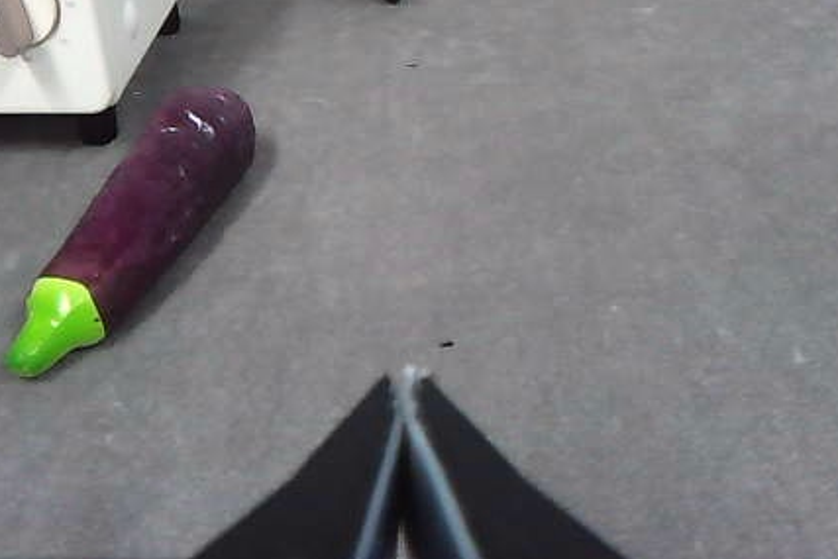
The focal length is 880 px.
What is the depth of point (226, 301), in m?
0.335
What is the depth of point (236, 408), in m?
0.290
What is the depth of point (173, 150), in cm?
35.4
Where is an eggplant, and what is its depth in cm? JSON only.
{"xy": [185, 163], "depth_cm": 35.3}
